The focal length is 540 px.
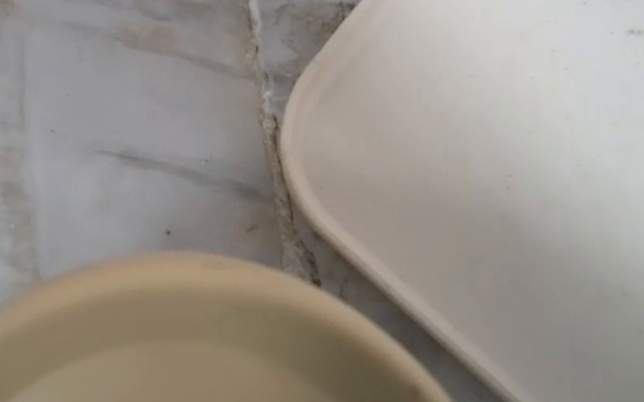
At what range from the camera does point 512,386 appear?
18.4 cm

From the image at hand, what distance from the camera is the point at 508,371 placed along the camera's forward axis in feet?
0.605

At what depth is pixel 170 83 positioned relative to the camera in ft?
0.565

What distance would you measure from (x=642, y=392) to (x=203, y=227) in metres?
0.140

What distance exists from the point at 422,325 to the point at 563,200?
0.059 meters

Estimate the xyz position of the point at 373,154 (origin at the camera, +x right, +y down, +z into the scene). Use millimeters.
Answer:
(14, -14, 182)

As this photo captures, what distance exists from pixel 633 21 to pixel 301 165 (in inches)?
4.83

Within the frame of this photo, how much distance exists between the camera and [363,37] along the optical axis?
187 millimetres

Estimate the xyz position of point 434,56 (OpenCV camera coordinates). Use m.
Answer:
(0.034, -0.045, 0.193)

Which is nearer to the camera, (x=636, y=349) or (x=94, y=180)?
(x=94, y=180)

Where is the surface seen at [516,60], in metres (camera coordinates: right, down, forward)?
(0.060, -0.043, 0.201)

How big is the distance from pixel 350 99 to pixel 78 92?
9.0cm

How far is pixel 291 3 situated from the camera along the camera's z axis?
0.187 meters

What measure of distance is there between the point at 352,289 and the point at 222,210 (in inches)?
1.85

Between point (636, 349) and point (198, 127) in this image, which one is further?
point (636, 349)

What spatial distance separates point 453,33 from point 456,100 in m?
0.022

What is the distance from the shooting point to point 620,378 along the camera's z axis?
19.3cm

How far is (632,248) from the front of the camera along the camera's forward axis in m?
0.201

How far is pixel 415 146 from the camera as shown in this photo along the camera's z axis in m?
0.187

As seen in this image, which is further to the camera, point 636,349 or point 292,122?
point 636,349

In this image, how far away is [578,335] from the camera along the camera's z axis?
192 millimetres
